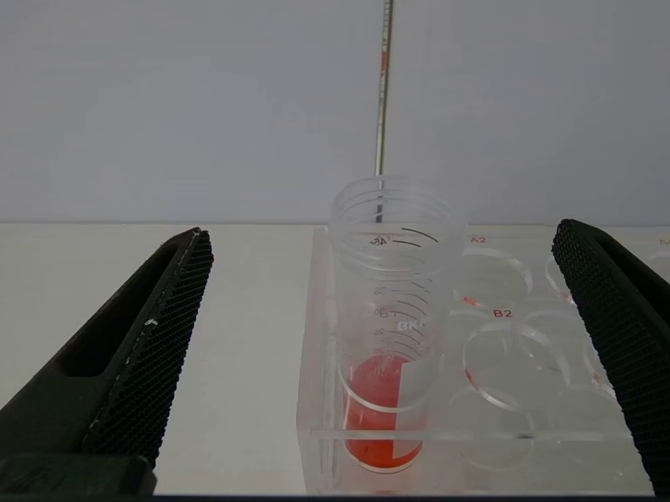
For this image, determine the depth of the spot at (611,194). Answer in mm. Digits only. Answer: 276
For this image, determine the depth of the spot at (582,411). Answer in mm. Digits only. Answer: 174
For this image, determine the depth of the spot at (523,162). Answer in mm. Digits only. Answer: 263
For this image, determine the depth of the spot at (393,217). Answer in mm. Digits only. Answer: 282
For this image, determine the depth of the spot at (262,344). Answer in mm. Digits only. Answer: 223
